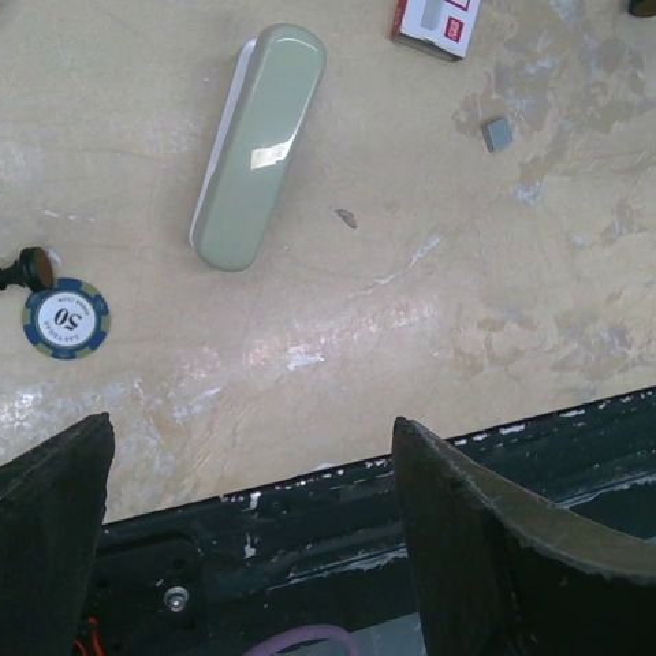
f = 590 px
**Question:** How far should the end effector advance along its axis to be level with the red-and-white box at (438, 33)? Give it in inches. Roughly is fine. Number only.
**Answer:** 9

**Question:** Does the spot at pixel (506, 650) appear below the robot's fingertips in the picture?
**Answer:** yes

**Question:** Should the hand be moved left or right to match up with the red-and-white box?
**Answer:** right

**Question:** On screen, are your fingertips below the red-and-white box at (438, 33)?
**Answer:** yes

